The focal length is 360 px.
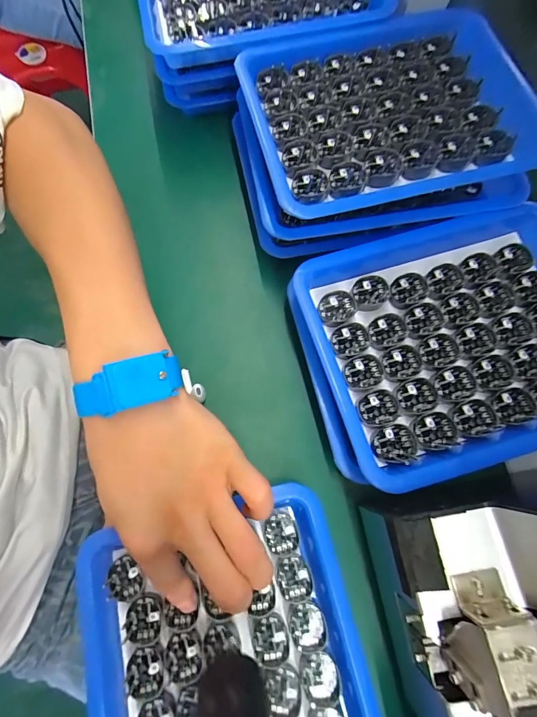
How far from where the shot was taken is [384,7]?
0.979ft

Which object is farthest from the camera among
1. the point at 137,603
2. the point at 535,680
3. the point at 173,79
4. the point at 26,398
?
the point at 26,398

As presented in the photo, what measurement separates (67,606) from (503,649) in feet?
1.281

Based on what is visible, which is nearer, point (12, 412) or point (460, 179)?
point (460, 179)

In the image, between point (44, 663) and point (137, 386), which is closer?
point (137, 386)

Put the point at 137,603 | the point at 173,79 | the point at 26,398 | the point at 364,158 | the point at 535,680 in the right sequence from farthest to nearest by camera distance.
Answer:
the point at 26,398
the point at 173,79
the point at 364,158
the point at 137,603
the point at 535,680

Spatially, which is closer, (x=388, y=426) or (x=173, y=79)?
(x=388, y=426)

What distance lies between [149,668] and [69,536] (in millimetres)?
197

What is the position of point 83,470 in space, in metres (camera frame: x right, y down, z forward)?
(-0.205, 0.123, 0.381)

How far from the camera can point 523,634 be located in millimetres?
182

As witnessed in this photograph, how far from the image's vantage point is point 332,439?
0.276 metres

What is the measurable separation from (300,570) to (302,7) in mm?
466

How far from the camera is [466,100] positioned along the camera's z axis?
0.300m

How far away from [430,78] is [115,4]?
1.323 feet

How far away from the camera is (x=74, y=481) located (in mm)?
373

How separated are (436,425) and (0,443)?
0.378 m

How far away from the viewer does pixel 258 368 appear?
0.314 metres

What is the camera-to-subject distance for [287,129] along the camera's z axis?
0.285 m

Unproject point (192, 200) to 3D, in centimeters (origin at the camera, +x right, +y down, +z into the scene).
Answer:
(-8.7, -17.7, 39.0)

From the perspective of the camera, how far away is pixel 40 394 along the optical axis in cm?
36.2

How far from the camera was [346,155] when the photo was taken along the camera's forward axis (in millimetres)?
283

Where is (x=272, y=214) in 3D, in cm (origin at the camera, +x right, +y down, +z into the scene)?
(0.2, -11.6, 28.7)

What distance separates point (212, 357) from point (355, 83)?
262 mm
